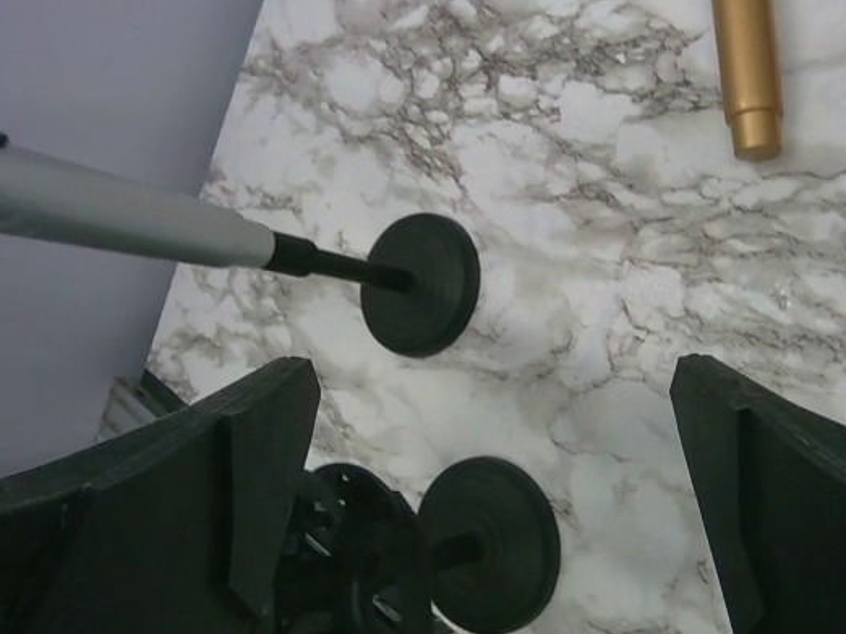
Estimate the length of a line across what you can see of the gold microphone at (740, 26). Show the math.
Physical size ~ 3.0 cm
Endpoints: (716, 29), (772, 23)
Apparent size = sqrt((772 - 716)**2 + (29 - 23)**2) = 56 px
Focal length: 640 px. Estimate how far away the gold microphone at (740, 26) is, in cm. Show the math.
Depth = focal length * physical size / apparent size = 640 * 3.0 / 56 = 34.3 cm
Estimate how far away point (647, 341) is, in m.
0.381
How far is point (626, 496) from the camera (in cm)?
37.3
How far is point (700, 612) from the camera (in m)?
0.340
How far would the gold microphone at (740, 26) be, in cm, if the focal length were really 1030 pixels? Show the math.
Depth = focal length * physical size / apparent size = 1030 * 3.0 / 56 = 55.2 cm
